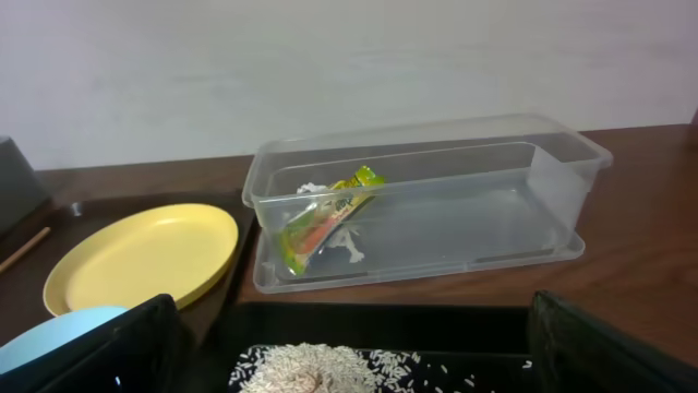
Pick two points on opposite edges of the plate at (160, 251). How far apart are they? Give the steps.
Real size ≈ 18.4 cm
Edges: (59, 262), (231, 253)
Size in the image = √((231 - 59)² + (262 - 253)²) = 172 px
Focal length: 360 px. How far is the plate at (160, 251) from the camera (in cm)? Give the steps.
Distance from the camera = focal length × real size / size in the image = 360 × 18.4 / 172 = 38.5 cm
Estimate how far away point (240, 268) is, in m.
0.36
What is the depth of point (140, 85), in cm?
56.6
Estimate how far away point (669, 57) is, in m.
0.53
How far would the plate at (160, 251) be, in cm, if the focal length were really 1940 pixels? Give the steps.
Distance from the camera = focal length × real size / size in the image = 1940 × 18.4 / 172 = 207.5 cm
